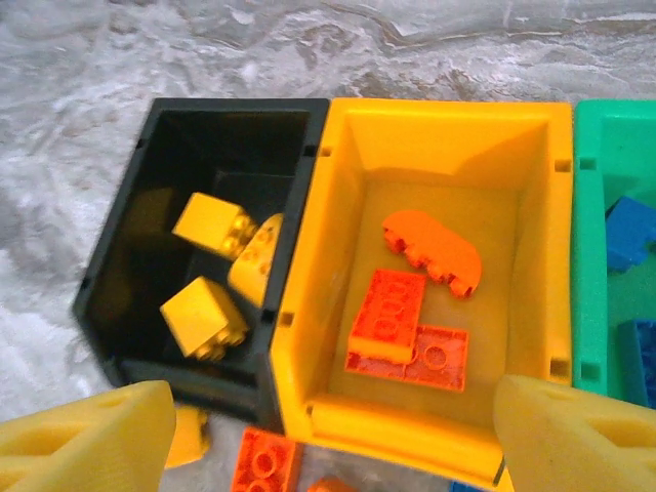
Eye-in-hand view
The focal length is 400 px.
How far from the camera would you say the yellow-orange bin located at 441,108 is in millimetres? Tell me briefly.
Somewhere near 203 mm.
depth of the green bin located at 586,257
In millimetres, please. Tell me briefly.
Roughly 161 mm from the viewpoint.
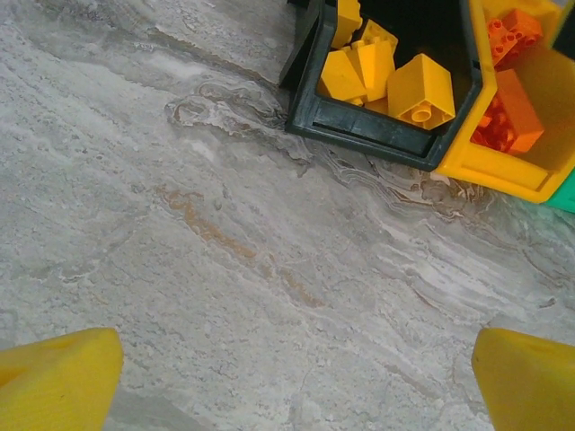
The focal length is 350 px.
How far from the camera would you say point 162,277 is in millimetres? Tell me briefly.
Somewhere near 196 mm.
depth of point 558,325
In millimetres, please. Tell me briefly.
Roughly 303 mm from the viewpoint.
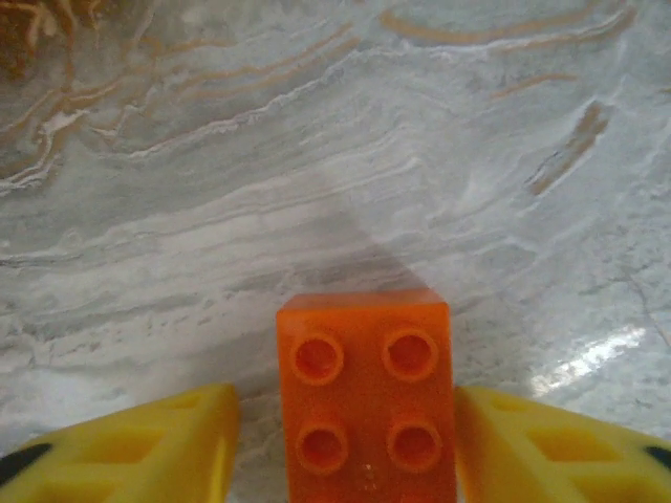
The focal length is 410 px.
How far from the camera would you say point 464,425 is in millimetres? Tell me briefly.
Somewhere near 82 mm.
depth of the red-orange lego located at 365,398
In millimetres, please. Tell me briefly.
Roughly 75 mm from the viewpoint.
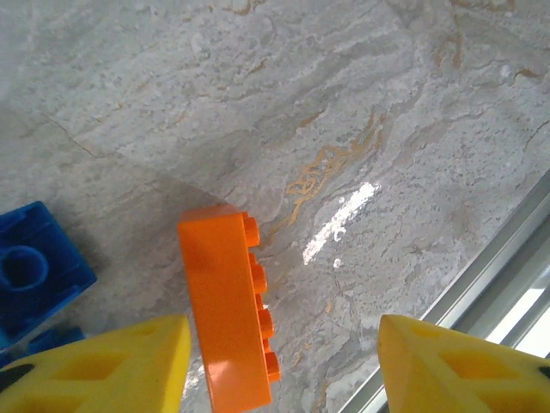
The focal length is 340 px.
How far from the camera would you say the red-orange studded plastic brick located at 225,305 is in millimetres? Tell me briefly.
Somewhere near 105 mm.
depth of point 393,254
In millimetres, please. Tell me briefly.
Roughly 149 mm from the viewpoint.
